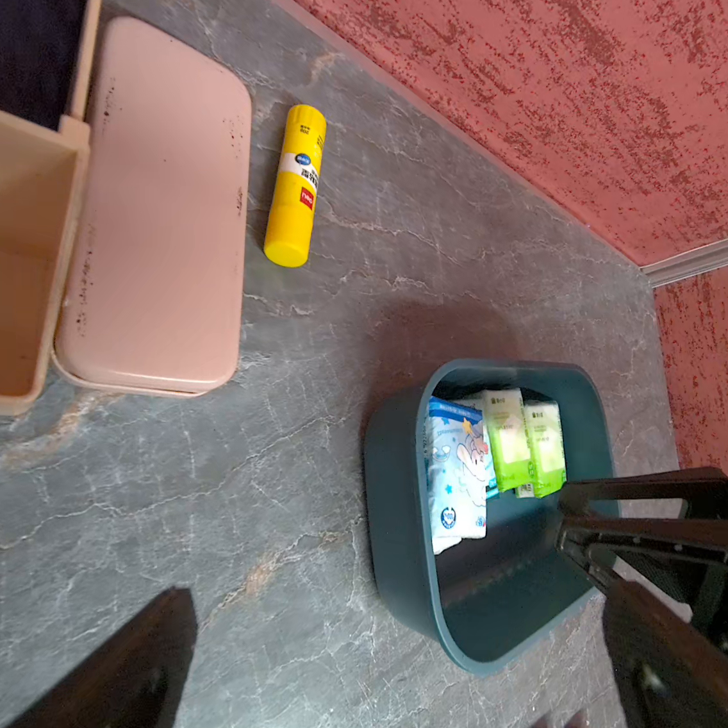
### Suppose the image is mirrored top-to-bottom; is the yellow tube then positioned lower in it than the pale blue pocket tissue pack?
a) yes b) no
a) yes

### Someone meant to say 'the right one' of the yellow tube and the pale blue pocket tissue pack, as the camera sees them, but said 'the left one' by mistake. Which did they intend, the yellow tube or the pale blue pocket tissue pack?
a) the pale blue pocket tissue pack b) the yellow tube
a) the pale blue pocket tissue pack

### Using top-left origin pixel coordinates, which of the yellow tube or the pale blue pocket tissue pack has the minimum vertical coordinate?
a) the yellow tube b) the pale blue pocket tissue pack
a) the yellow tube

### An arm moving in from the image's right side grabs the first object it reaches horizontally. Which is it, the pale blue pocket tissue pack or the yellow tube?
a) the yellow tube b) the pale blue pocket tissue pack
b) the pale blue pocket tissue pack

